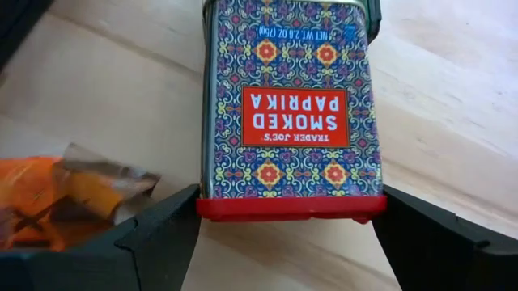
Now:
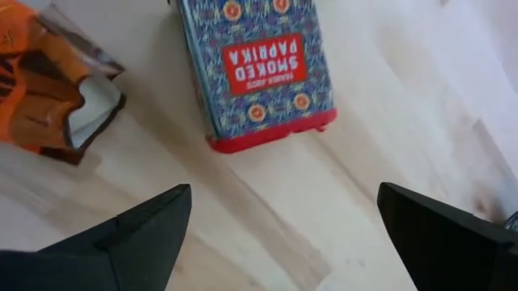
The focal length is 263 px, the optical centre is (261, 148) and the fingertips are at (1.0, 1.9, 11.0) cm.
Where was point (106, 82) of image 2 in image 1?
[144, 200]
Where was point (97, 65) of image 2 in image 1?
[130, 185]
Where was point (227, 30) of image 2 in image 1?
[256, 69]
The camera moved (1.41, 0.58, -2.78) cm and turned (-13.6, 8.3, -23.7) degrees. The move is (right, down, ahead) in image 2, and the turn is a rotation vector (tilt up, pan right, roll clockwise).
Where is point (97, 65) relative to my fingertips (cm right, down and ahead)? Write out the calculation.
Match in image 1: (130, 185)
Lens distortion: small, but the point shifts too little to triangulate reliably
Depth by eye ≈ 10.8 cm
Right of the camera = (x - centre x) · depth / focal length = (97 - 261) · 10.8 / 263 = -6.7 cm
Down from the camera = (y - centre y) · depth / focal length = (65 - 148) · 10.8 / 263 = -3.4 cm
Offset = (right, down, depth) - fingertips = (-6.7, -3.4, 10.8) - (1.0, 1.9, 11.0) = (-7.7, -5.3, -0.2) cm
Between the fingers? no
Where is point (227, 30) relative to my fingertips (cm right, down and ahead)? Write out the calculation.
Match in image 1: (256, 69)
Lens distortion: small
With the camera's turn undone = (256, 69) rotated by (13.6, -8.3, 23.7) degrees = (266, -7)
Shift in x = 266 - 227 = 39 px
Pixels from centre = 266 - 261 = 5 px
Depth = (focal length · move right - pixels from centre · move ahead) / shift = (263 · 1.41 - 5 · (-2.78)) / 39 = (370.83 - (-13.9)) / 39 = 384.73 / 39 = 9.9 cm
Right of the camera = (x - centre x) · depth / focal length = (227 - 261) · 9.9 / 263 = -1.3 cm
Down from the camera = (y - centre y) · depth / focal length = (30 - 148) · 9.9 / 263 = -4.4 cm
Offset = (right, down, depth) - fingertips = (-1.3, -4.4, 9.9) - (1.0, 1.9, 11.0) = (-2.3, -6.3, -1.1) cm
Between the fingers? no
